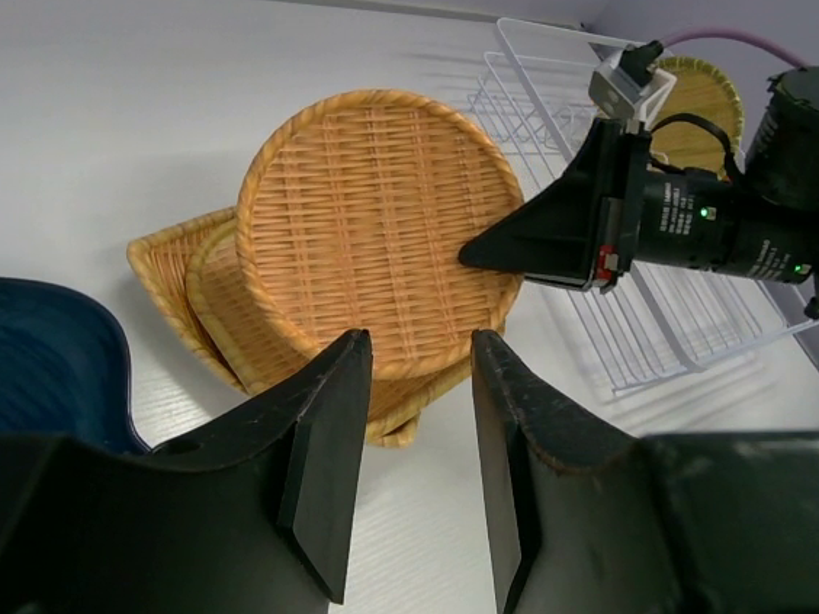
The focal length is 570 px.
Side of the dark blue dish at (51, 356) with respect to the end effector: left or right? For the dark blue dish at (51, 356), it's left.
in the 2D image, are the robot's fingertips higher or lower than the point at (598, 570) The robot's fingertips are higher in the 2D image.
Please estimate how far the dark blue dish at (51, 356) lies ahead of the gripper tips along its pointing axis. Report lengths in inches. 3.7 in.
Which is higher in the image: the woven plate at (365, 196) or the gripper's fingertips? In the image, the woven plate at (365, 196) appears higher than the gripper's fingertips.
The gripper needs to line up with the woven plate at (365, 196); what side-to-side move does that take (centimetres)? It comes to 4.0 cm to the left.
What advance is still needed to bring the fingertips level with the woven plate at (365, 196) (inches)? 6.9 in more.
